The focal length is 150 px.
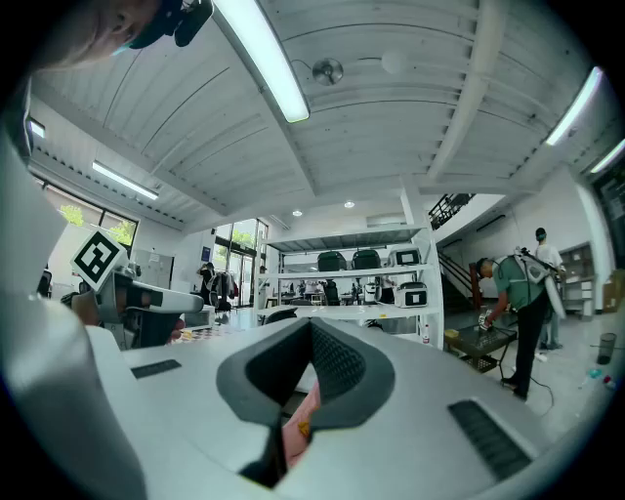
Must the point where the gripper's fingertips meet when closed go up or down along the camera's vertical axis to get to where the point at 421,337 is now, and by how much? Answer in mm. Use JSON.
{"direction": "down", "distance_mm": 1006}

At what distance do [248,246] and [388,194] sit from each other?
5663 millimetres

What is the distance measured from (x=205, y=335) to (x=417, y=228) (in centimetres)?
243.2

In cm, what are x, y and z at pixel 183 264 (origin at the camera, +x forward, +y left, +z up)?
(335.1, 369.1, -48.6)

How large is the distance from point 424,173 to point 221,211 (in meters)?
3.800

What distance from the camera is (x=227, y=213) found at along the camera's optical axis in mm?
2868

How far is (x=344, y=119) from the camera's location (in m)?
1.223

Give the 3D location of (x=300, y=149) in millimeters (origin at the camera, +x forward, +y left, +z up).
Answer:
(1628, 166, 1203)

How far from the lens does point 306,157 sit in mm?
1758

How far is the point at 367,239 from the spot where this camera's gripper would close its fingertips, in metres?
1.750

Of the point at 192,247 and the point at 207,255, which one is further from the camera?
the point at 207,255

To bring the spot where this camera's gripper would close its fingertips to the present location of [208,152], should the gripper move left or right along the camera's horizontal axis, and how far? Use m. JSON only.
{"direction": "left", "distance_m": 1.349}

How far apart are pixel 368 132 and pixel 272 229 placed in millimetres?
5878

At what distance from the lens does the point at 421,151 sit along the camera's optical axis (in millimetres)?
1472

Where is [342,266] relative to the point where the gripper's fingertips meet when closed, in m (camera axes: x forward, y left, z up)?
(1.538, -0.331, -0.164)

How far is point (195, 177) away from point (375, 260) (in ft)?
9.428

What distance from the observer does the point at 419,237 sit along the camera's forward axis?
1.558 meters

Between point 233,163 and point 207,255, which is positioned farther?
point 207,255

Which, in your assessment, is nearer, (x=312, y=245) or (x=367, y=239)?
(x=367, y=239)

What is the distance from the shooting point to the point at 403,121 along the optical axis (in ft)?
3.716

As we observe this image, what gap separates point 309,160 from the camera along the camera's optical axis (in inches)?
71.20

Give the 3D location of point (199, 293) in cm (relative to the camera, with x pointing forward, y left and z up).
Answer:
(340.5, 317.1, -129.4)

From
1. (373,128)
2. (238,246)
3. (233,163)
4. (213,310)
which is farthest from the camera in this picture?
(238,246)

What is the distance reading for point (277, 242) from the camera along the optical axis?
1.762m

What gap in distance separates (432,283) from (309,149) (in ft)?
7.155

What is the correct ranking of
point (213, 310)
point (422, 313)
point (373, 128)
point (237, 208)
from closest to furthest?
point (422, 313), point (373, 128), point (213, 310), point (237, 208)

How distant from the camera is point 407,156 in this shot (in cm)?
159.7
